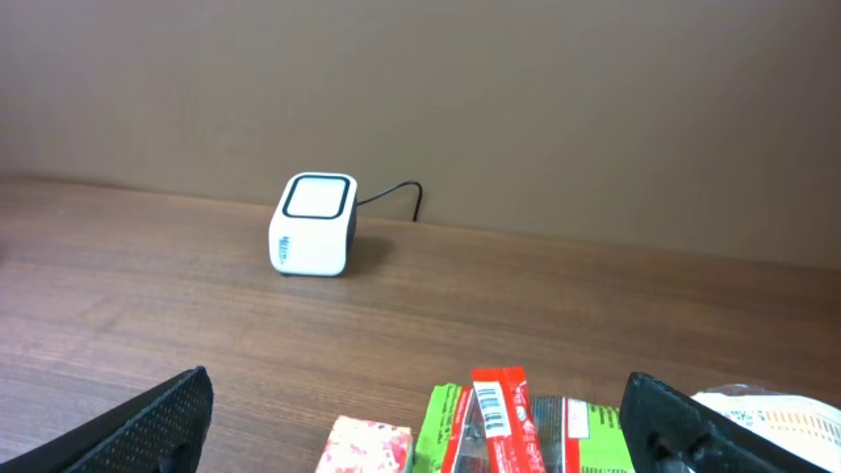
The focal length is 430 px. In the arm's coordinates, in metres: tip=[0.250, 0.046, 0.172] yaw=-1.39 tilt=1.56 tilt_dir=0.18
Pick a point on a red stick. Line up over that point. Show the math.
Red stick: pixel (500, 419)
Spot straight below the gripper: below the picture
Gap right in the picture ≈ 0.053 m
Gap up in the picture ≈ 0.104 m
Picture right, in the arm's axes = (cos(yaw), sin(yaw)) = (cos(-1.39), sin(-1.39)) = (0.180, -0.984)
Picture up, in the arm's axes = (-sin(yaw), cos(yaw)) = (0.984, 0.180)
Move = gap right * picture right + gap up * picture up = 0.053 * (0.180, -0.984) + 0.104 * (0.984, 0.180) = (0.112, -0.033) m
New position = tip + move = (0.250, 0.046) + (0.112, -0.033) = (0.362, 0.013) m
Length of the move = sqrt(0.112^2 + (-0.033)^2) = 0.117 m
Lined up before moving (within 0.02 m)? 0.117 >= 0.02, so no
